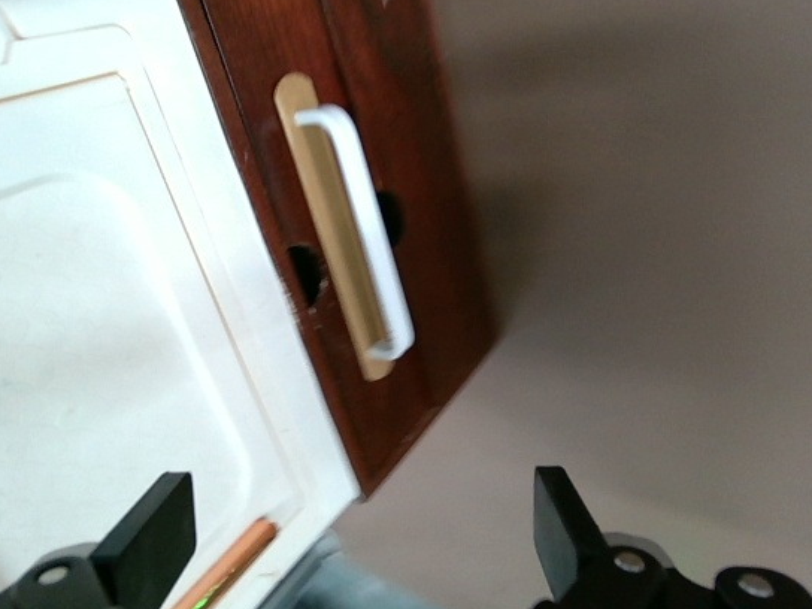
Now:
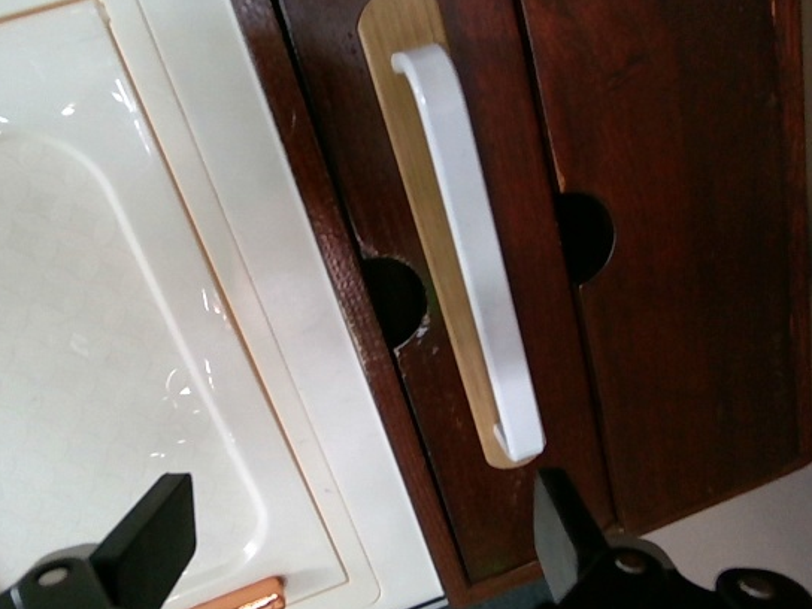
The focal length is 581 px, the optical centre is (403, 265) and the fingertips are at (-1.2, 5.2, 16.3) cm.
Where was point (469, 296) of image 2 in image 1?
[366, 250]
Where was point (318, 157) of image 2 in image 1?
[260, 180]
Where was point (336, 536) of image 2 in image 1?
[295, 467]
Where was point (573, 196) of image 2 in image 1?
[384, 193]
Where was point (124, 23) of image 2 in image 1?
[140, 92]
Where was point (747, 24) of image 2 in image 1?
[433, 98]
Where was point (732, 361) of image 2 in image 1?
[460, 285]
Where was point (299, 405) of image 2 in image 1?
[262, 364]
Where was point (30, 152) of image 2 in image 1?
[68, 190]
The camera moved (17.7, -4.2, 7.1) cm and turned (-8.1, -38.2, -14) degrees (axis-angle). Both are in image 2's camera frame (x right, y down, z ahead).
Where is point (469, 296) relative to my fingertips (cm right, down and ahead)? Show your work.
Match in image 1: (366, 250)
Lens distortion: small
With the camera's turn undone = (366, 250) rotated by (8.1, 38.2, 14) degrees = (821, 198)
Shift in x = 821 - 469 = 352 px
Pixels from centre = 821 - 403 = 418 px
Depth = (focal length · move right - pixels from centre · move ahead) / shift = (581 · 17.7 - 418 · 7.1) / 352 = (10283.7 - 2967.8) / 352 = 7315.9 / 352 = 20.8 cm
Right of the camera = (x - centre x) · depth / focal length = (469 - 403) · 20.8 / 581 = 2.4 cm
Down from the camera = (y - centre y) · depth / focal length = (296 - 265) · 20.8 / 581 = 1.1 cm
Offset = (right, down, depth) - fingertips = (2.4, 1.1, 20.8) - (-1.2, 5.2, 16.3) = (3.6, -4.1, 4.5) cm
Would the fingertips close on that exact spot? no
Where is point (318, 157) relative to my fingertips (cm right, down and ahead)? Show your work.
Match in image 1: (260, 180)
Lens distortion: small
With the camera's turn undone = (260, 180) rotated by (8.1, 38.2, 14) degrees = (706, 97)
Shift in x = 706 - 318 = 388 px
Pixels from centre = 706 - 403 = 303 px
Depth = (focal length · move right - pixels from centre · move ahead) / shift = (581 · 17.7 - 303 · 7.1) / 388 = (10283.7 - 2151.3) / 388 = 8132.4 / 388 = 21.0 cm
Right of the camera = (x - centre x) · depth / focal length = (318 - 403) · 21.0 / 581 = -3.1 cm
Down from the camera = (y - centre y) · depth / focal length = (157 - 265) · 21.0 / 581 = -3.9 cm
Offset = (right, down, depth) - fingertips = (-3.1, -3.9, 21.0) - (-1.2, 5.2, 16.3) = (-1.9, -9.1, 4.7) cm
Would the fingertips close on that exact spot? no
